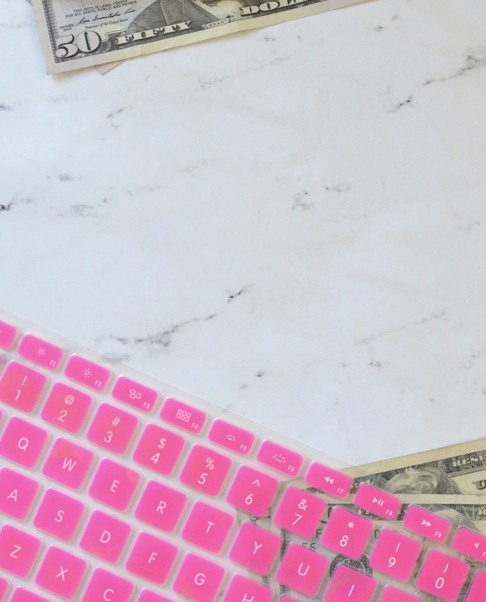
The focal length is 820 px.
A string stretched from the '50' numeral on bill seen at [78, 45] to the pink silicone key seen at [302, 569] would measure 22.0 cm.
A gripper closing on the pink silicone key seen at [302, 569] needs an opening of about 1.8 cm.
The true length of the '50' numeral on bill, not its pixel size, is 1.9 cm.
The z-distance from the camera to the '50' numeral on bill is 32.4 cm.
